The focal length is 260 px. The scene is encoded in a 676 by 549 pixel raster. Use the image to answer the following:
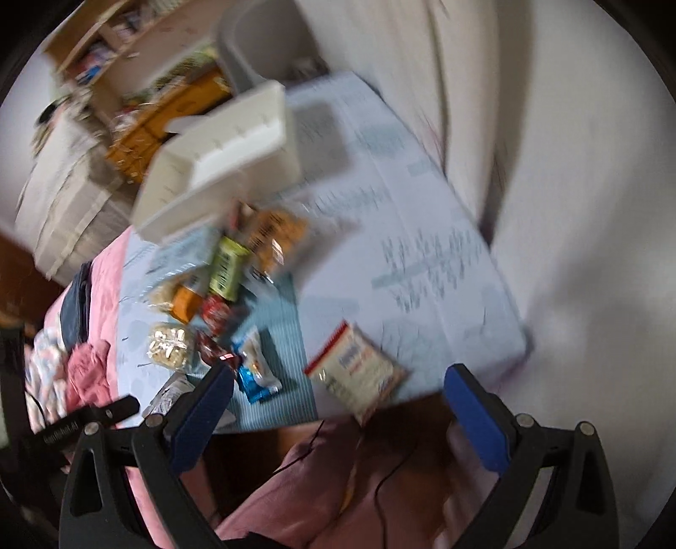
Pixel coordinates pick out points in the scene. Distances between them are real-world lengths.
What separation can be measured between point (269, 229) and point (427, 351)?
0.210 meters

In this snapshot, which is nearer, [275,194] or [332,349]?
[332,349]

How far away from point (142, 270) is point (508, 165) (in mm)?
593

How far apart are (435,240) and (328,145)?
0.231 m

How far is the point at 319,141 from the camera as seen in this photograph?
36.7cm

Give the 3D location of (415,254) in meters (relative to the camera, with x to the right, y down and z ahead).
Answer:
(0.082, -0.038, 0.269)

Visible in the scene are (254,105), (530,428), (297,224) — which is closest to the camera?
(530,428)

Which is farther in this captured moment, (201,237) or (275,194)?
(275,194)

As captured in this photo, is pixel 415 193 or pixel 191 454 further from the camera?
pixel 415 193

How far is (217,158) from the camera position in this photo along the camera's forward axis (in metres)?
0.435

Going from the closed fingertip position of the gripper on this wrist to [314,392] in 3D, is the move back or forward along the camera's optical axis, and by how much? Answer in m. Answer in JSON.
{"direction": "forward", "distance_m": 0.121}

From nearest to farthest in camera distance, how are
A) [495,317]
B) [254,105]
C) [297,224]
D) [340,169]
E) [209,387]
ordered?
1. [209,387]
2. [495,317]
3. [297,224]
4. [340,169]
5. [254,105]

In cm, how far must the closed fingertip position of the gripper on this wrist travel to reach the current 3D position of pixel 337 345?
11.9

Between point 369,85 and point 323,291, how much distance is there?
1.468ft

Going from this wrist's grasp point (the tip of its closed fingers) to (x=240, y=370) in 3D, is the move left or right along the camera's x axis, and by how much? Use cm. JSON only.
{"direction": "left", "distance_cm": 10.9}

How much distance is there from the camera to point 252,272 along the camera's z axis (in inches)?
10.71

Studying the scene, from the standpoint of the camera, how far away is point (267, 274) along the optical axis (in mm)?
265

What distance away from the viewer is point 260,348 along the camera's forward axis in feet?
0.873

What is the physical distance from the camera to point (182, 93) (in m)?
0.762

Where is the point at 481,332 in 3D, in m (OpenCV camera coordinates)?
(0.140, 0.043, 0.225)

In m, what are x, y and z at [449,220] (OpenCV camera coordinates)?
(0.125, -0.080, 0.270)

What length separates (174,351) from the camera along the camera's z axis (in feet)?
0.934

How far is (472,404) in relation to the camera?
0.276ft

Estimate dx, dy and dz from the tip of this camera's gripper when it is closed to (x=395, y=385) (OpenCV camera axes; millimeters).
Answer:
(49, 50, 90)

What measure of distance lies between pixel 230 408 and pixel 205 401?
0.220 metres

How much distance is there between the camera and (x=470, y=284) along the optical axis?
0.798 ft

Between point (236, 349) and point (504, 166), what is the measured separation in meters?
0.342
